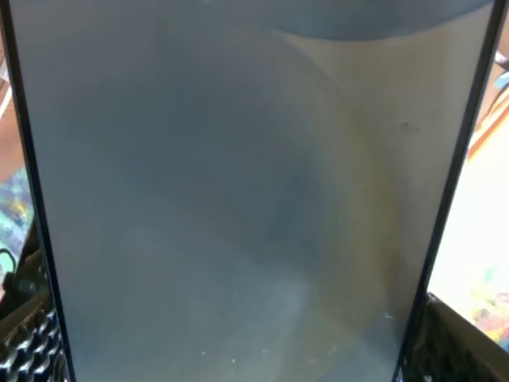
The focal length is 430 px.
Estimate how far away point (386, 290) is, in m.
0.081
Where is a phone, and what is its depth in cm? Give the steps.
Location: (243, 177)
Edges: (28, 164), (462, 164)
Span in pixels = 462 - 28 = 434 px
Real span: about 7.3 cm
Depth = focal length * real span / span in pixels = 430 * 7.3 / 434 = 7.2 cm
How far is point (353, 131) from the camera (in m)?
0.068
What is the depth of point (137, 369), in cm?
9.2
